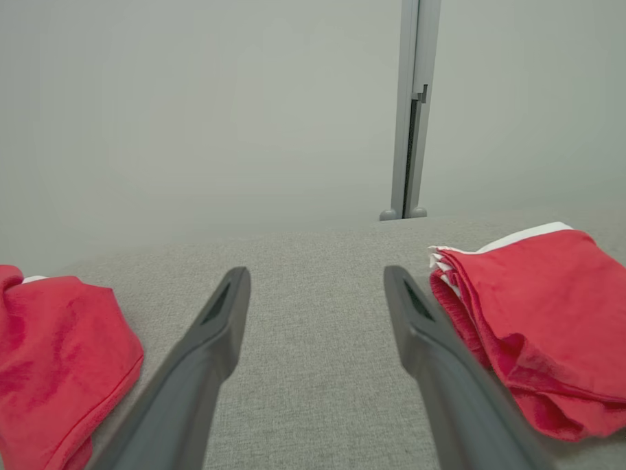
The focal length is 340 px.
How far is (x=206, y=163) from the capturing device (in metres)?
0.730

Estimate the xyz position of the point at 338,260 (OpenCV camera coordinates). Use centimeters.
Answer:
(2.8, 2.9, 37.2)

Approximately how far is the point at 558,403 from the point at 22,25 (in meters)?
0.890

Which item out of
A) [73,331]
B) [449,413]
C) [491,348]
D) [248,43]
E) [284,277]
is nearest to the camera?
[449,413]

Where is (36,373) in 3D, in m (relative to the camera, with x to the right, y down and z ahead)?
(-0.176, 0.088, 0.208)

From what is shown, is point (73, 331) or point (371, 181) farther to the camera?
point (371, 181)

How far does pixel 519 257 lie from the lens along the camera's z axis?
259mm

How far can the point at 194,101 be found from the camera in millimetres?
671

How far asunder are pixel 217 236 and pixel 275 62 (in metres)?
0.396

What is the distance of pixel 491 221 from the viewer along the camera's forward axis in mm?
439

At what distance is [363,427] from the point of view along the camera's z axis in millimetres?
196

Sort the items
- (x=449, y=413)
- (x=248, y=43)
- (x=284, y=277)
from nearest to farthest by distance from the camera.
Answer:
1. (x=449, y=413)
2. (x=284, y=277)
3. (x=248, y=43)

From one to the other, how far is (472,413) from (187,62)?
729mm

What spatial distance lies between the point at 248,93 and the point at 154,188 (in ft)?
0.960

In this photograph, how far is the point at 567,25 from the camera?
634 millimetres

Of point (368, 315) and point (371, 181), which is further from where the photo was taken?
point (371, 181)

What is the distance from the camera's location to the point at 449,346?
7.2 cm

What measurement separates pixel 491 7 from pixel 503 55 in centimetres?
9.0

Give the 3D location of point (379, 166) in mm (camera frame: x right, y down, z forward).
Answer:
(150, -152, 757)

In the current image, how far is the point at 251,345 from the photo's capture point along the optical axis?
0.262 m

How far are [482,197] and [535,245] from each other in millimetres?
588

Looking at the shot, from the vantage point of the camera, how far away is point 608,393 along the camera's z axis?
0.162m
